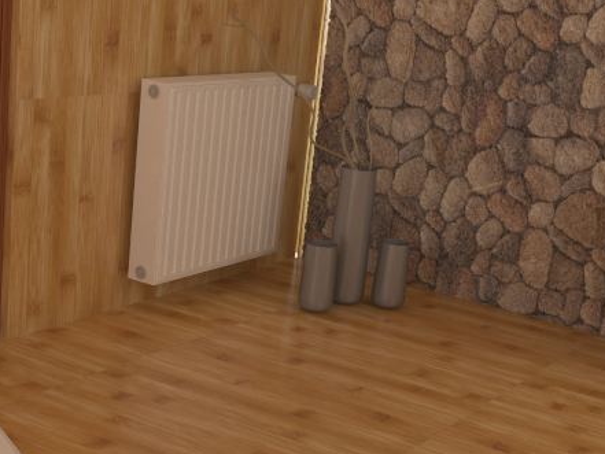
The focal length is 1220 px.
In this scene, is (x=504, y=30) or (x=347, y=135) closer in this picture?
(x=504, y=30)

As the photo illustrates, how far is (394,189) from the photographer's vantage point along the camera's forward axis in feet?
14.1

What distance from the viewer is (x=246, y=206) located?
3.97 metres

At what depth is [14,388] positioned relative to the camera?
9.72 feet

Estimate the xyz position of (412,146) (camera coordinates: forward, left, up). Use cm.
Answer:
(424, -38, 28)

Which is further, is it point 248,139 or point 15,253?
point 248,139

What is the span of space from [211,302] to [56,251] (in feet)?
2.08

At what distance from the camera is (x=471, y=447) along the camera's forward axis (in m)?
2.93

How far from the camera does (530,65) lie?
3983 mm

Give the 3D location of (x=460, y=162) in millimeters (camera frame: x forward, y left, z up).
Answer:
(4152, -530, 214)

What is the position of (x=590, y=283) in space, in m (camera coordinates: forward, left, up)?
(3.97, -0.93, -0.18)

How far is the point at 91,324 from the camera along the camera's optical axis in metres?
3.52

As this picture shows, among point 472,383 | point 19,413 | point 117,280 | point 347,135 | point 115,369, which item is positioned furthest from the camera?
point 347,135

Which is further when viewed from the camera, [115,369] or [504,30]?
[504,30]

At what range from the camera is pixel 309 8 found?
4283 millimetres

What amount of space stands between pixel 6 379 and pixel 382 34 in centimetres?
190

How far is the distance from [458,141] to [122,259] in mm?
1229

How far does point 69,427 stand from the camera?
2.77m

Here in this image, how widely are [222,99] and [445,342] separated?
101 centimetres

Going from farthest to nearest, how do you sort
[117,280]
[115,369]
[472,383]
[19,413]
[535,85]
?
[535,85]
[117,280]
[472,383]
[115,369]
[19,413]

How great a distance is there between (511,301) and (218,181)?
109 cm

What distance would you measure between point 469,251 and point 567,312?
390mm

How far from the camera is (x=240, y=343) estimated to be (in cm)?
350
